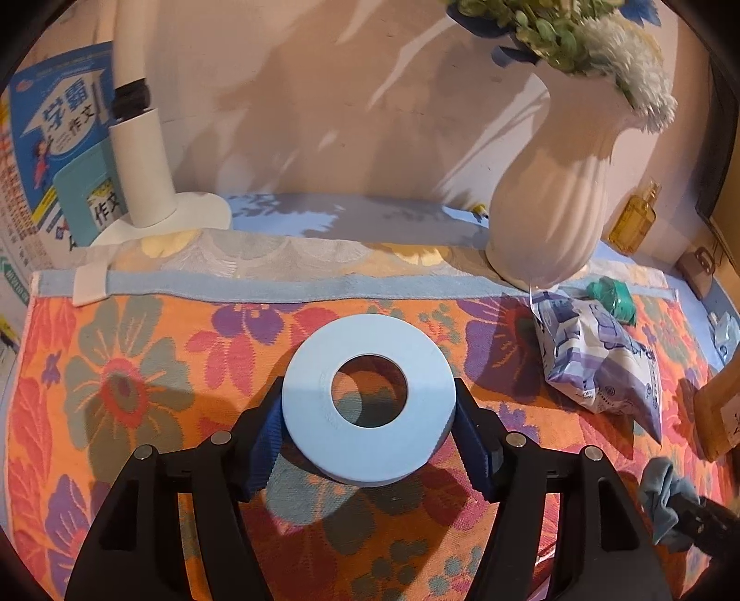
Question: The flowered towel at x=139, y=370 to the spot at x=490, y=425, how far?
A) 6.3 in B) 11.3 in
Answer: A)

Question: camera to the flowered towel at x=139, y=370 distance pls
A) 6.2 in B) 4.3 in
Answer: B)

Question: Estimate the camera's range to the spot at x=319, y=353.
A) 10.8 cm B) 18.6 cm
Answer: A)

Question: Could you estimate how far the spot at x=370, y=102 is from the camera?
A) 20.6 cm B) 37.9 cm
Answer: A)

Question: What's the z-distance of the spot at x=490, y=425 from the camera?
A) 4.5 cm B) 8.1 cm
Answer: B)

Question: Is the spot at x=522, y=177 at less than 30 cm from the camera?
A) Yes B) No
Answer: A)

